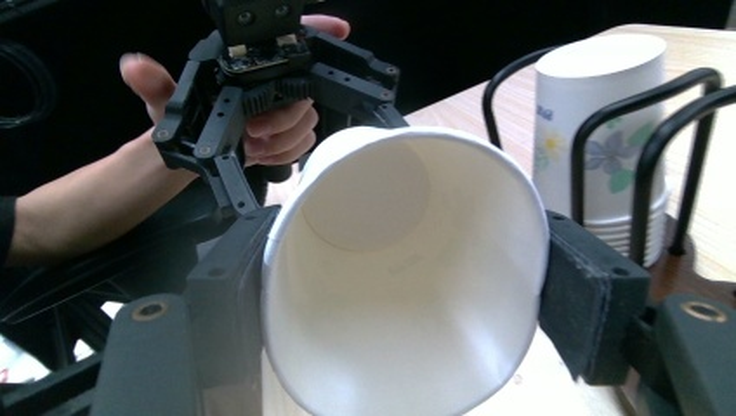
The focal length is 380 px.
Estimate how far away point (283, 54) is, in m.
0.203
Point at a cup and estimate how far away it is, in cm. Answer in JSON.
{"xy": [407, 247], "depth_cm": 14.1}
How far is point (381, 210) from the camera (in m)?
0.143
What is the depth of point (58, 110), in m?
0.729
